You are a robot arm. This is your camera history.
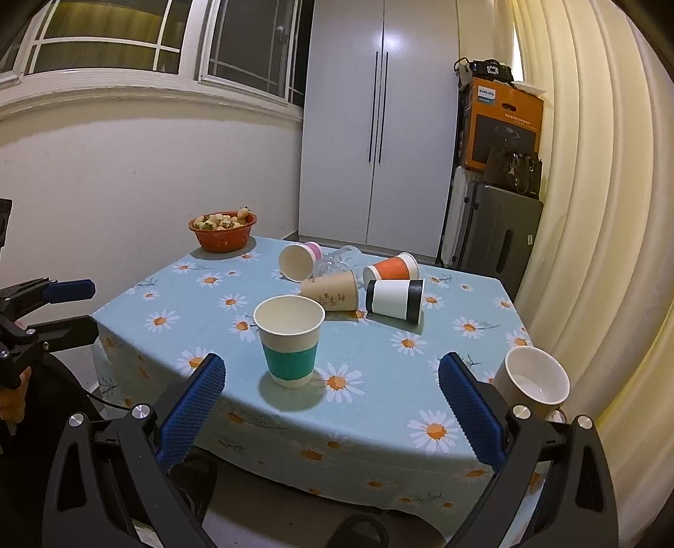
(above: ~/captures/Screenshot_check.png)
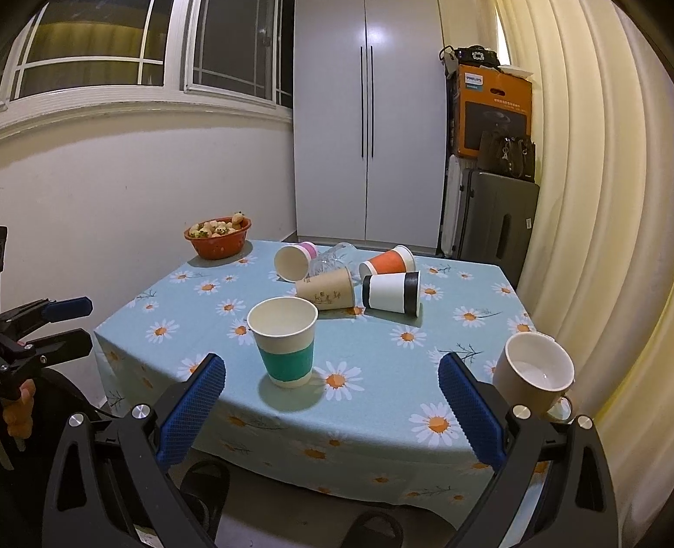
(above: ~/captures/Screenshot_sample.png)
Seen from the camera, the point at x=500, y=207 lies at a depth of 1051 mm.
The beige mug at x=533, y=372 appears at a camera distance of 257 mm.
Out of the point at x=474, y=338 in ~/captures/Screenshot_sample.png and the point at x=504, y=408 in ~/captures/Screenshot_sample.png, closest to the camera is the point at x=504, y=408 in ~/captures/Screenshot_sample.png.
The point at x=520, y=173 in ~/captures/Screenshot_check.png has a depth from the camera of 977 mm.
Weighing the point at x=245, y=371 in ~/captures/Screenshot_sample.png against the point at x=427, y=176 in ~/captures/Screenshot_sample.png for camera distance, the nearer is the point at x=245, y=371 in ~/captures/Screenshot_sample.png.
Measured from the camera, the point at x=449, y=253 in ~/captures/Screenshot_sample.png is 1524 mm away.
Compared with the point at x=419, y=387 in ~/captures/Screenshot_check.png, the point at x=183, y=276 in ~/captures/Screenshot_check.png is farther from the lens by 209 mm.
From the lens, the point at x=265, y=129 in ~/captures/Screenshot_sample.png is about 1347 mm away.
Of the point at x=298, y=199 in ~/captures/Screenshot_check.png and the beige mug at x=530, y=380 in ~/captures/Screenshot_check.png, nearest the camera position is the beige mug at x=530, y=380 in ~/captures/Screenshot_check.png.
